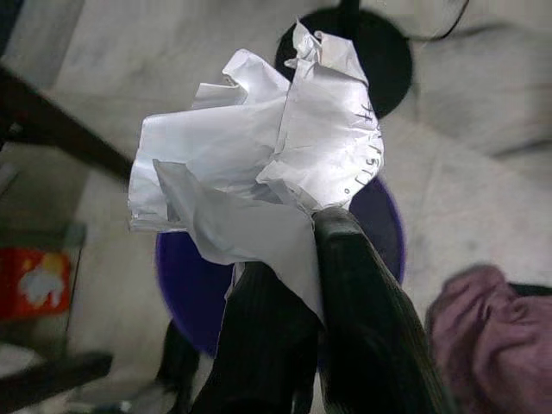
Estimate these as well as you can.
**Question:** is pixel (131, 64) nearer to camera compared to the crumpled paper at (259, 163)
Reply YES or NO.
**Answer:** NO

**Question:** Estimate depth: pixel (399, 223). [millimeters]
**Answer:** The camera is 376 millimeters from pixel (399, 223).

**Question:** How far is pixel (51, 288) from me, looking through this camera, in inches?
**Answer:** That's 24.9 inches.

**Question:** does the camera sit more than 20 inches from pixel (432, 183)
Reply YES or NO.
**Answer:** YES

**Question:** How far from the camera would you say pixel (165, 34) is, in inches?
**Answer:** Close to 32.3 inches.

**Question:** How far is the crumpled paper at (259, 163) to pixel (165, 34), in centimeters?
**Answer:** I'd say 84.2 centimeters.

